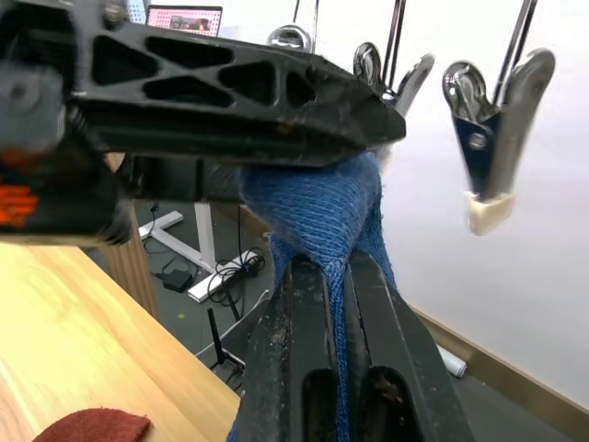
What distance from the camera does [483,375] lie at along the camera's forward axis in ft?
3.093

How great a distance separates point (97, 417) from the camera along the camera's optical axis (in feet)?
0.772

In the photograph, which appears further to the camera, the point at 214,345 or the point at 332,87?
the point at 214,345

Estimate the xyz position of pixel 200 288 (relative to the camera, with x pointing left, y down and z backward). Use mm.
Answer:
(313, 233, -1183)

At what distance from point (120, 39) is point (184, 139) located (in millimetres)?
24

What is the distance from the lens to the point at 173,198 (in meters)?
0.125

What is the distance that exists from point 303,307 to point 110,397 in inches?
10.03

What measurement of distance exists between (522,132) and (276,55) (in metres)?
0.090

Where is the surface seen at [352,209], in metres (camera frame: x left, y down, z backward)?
(-0.014, -0.002, -0.088)

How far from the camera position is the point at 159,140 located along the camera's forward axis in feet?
0.236

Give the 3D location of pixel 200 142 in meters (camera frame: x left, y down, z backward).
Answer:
(0.020, -0.016, -0.075)

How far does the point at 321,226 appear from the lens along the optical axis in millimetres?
83

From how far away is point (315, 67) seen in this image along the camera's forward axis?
86mm

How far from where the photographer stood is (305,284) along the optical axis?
0.074 m

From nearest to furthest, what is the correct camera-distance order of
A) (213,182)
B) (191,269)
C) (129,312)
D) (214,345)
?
(213,182)
(129,312)
(214,345)
(191,269)

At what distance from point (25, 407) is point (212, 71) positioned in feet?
0.970

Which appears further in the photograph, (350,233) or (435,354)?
(350,233)

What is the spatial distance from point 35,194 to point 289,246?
0.178 ft

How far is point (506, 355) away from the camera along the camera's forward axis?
897 mm

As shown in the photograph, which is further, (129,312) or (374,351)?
(129,312)

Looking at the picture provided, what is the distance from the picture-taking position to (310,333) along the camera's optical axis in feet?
0.209

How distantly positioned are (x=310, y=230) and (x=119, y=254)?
0.414 m

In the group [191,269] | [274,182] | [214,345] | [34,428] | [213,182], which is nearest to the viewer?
[274,182]
